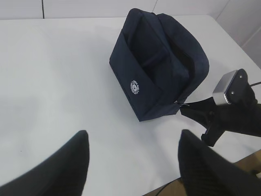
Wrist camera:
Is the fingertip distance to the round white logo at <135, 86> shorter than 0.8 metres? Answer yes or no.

Yes

